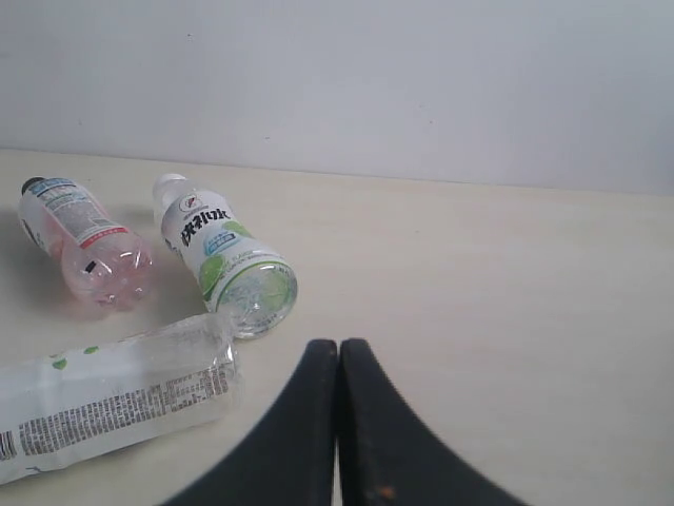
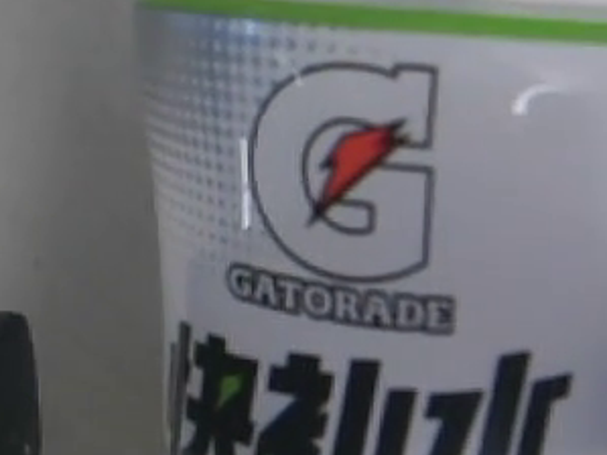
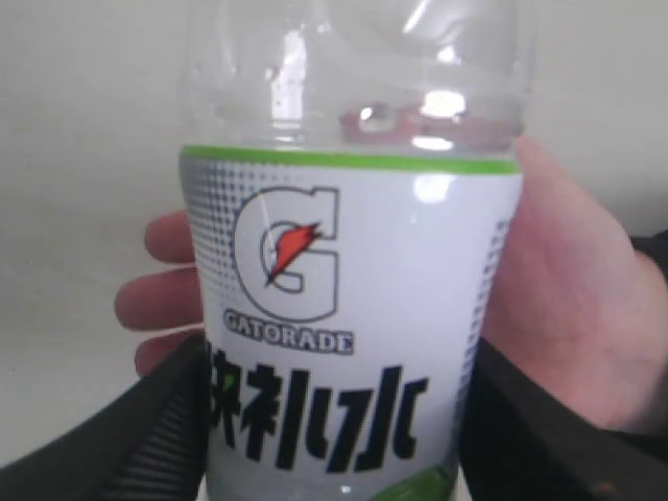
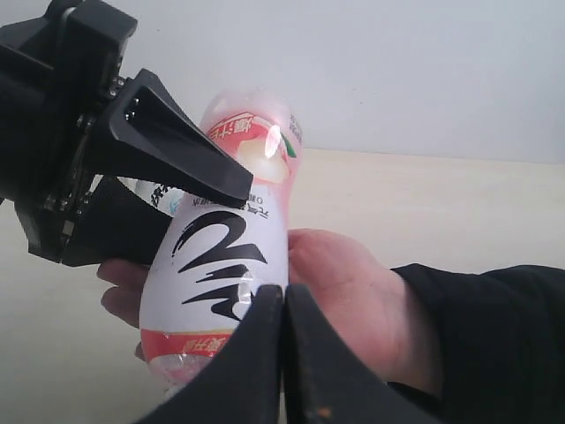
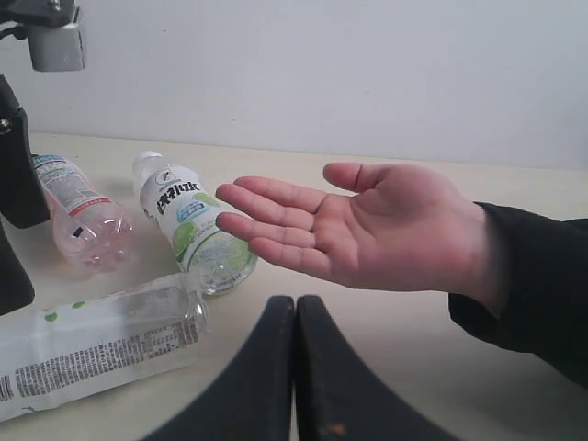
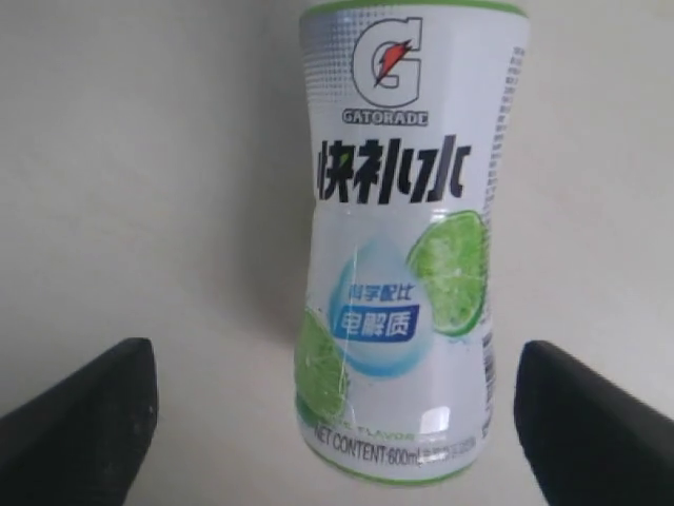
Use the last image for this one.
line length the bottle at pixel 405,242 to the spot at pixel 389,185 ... 1.7 centimeters
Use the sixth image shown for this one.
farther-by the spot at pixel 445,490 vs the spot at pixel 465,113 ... 11.0 centimeters
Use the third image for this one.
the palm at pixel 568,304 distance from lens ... 15.4 centimeters
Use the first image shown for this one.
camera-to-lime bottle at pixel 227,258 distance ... 38.7 centimeters
